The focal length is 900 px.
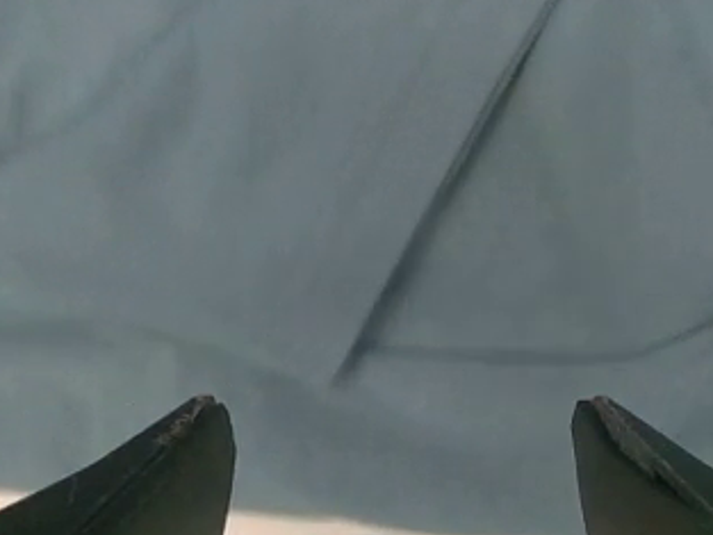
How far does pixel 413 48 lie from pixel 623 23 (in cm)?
5.1

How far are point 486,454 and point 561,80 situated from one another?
101 mm

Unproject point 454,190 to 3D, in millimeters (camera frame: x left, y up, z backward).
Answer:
(-25, 20, -231)

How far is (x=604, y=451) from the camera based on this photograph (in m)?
0.126

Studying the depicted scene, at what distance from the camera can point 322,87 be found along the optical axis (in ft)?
0.759

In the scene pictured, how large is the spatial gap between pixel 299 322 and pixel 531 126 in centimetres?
8.1

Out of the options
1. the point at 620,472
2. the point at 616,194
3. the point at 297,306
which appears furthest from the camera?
the point at 297,306

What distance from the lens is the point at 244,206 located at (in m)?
0.241

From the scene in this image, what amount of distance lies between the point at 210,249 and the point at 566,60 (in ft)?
0.344

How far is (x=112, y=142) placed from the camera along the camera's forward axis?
9.61 inches

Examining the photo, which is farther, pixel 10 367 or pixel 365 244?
pixel 10 367

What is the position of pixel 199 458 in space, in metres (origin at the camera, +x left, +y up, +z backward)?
(0.022, -0.027, -0.127)

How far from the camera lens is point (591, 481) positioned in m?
0.135

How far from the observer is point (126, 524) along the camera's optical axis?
9.5 cm

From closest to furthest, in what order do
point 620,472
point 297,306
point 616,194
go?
point 620,472 → point 616,194 → point 297,306

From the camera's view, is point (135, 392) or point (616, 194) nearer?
point (616, 194)

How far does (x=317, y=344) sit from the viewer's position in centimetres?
24.6

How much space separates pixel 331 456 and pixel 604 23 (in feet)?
0.445

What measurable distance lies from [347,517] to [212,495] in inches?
5.01

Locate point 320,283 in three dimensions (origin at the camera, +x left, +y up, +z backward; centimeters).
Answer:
(1.0, -0.4, -24.2)

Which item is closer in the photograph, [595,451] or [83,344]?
[595,451]

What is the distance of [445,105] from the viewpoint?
0.743 feet

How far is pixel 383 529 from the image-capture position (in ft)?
0.833
